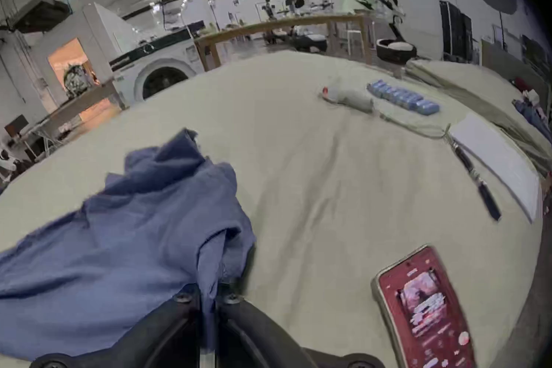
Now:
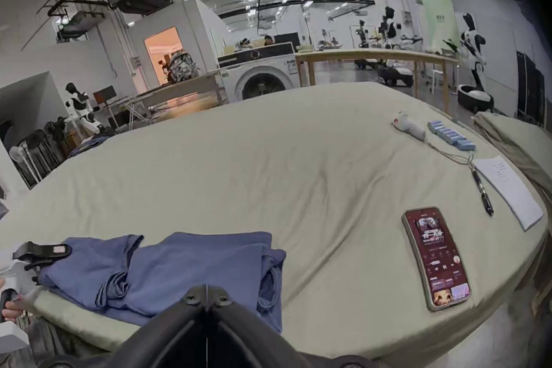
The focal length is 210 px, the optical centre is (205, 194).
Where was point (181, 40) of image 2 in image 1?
[85, 50]
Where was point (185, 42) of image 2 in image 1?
[89, 52]
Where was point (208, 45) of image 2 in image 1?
[113, 50]
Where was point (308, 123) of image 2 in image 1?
[205, 119]
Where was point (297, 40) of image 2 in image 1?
[202, 27]
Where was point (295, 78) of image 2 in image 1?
[197, 64]
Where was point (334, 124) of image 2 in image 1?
[241, 112]
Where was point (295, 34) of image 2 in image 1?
[201, 23]
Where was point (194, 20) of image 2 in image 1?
[96, 27]
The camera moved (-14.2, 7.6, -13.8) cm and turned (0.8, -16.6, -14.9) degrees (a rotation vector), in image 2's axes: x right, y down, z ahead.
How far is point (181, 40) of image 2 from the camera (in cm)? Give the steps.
In image 1: (85, 50)
Lens distortion: too large to triangulate
Depth ~ 523.7 cm
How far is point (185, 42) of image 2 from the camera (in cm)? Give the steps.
In image 1: (89, 52)
Lens distortion: too large to triangulate
Depth ~ 525.8 cm
